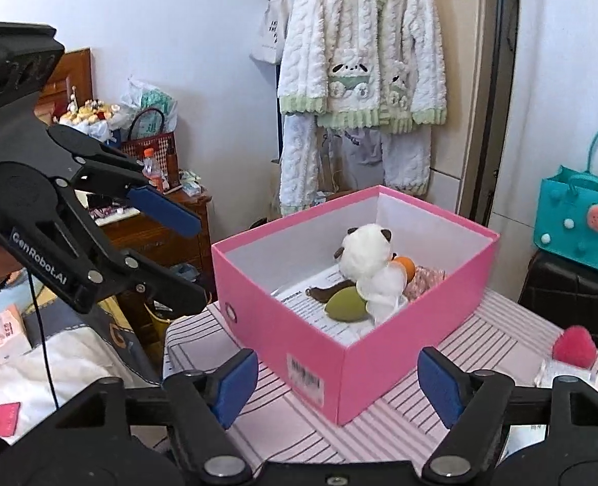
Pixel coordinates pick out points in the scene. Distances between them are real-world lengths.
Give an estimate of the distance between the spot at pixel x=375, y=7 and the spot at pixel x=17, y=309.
50 inches.
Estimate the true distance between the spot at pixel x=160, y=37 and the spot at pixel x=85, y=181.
52 inches.
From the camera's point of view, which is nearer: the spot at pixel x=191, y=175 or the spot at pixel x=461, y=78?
The spot at pixel x=461, y=78.
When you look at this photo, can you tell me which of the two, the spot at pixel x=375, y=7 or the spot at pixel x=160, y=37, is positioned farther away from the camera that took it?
The spot at pixel x=160, y=37.
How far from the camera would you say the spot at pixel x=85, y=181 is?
8 inches.
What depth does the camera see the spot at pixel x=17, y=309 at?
30 inches.
